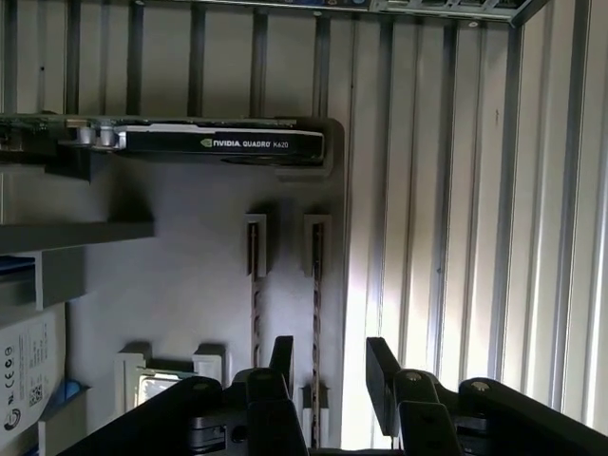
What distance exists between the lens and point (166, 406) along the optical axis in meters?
0.094

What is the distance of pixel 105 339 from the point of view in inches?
9.17

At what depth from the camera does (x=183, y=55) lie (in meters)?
0.229

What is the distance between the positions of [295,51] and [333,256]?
12.7 cm

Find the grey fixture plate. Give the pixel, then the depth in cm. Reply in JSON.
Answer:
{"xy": [190, 247], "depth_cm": 23.0}

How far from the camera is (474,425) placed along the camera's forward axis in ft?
0.341

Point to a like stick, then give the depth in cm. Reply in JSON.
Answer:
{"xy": [255, 286], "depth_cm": 22.3}

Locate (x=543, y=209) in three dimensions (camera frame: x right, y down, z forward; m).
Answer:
(0.149, -0.014, 0.232)

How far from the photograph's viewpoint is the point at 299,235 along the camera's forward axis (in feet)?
0.753

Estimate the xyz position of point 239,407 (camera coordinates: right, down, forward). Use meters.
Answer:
(-0.018, 0.049, 0.103)

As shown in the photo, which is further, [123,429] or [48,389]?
[48,389]

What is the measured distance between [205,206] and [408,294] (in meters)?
0.137

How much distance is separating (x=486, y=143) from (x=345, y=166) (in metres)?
0.088

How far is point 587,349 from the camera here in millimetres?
237

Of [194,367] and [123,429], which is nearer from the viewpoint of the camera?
[123,429]

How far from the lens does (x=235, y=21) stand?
8.96 inches

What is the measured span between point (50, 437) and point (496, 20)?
1.126ft

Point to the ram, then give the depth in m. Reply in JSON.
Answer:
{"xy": [315, 286], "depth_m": 0.221}

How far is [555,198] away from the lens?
0.759ft
